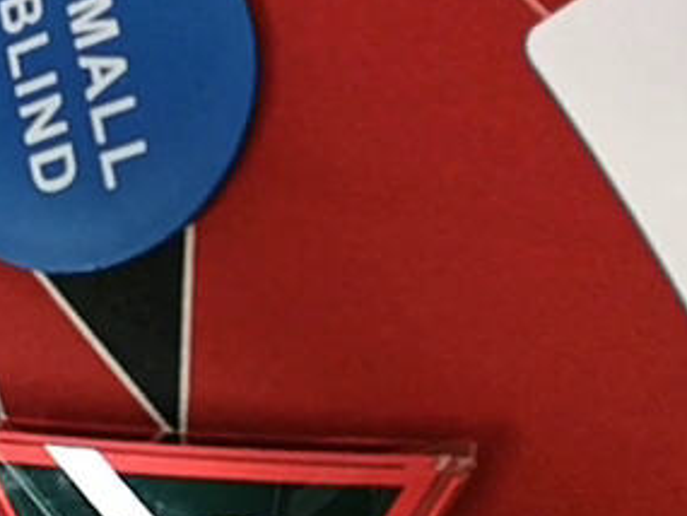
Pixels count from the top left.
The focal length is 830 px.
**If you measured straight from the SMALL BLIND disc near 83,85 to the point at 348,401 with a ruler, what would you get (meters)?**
Around 0.050m.

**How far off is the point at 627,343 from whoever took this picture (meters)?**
The camera is 0.092m from the point at 627,343.

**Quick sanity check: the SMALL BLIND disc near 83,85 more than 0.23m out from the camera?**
No

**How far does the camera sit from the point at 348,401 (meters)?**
Approximately 0.097m.

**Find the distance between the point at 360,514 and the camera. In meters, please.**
The point at 360,514 sits about 0.091m away.

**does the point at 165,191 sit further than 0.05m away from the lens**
Yes

